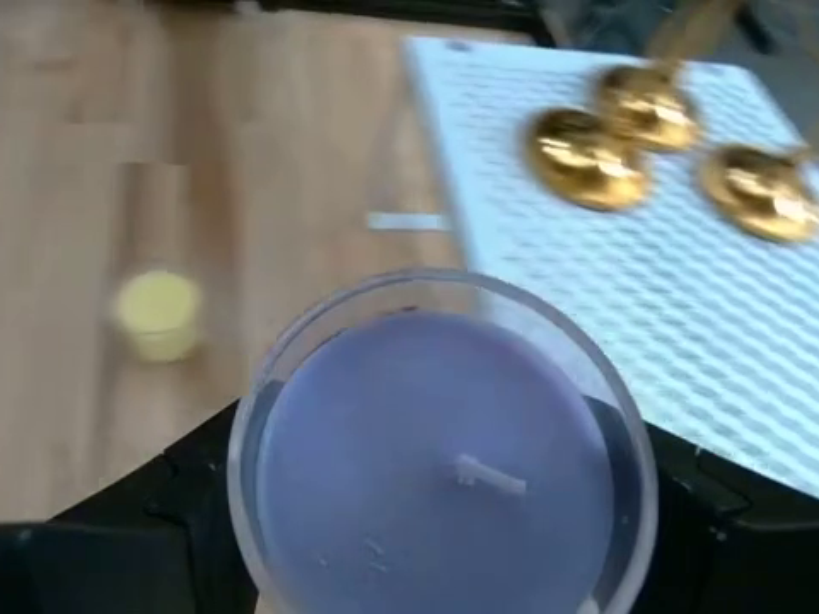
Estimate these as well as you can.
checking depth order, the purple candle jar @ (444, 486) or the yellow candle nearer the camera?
The purple candle jar.
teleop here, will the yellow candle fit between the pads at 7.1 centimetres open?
Yes.
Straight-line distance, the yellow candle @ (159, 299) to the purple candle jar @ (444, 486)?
28.0 centimetres.
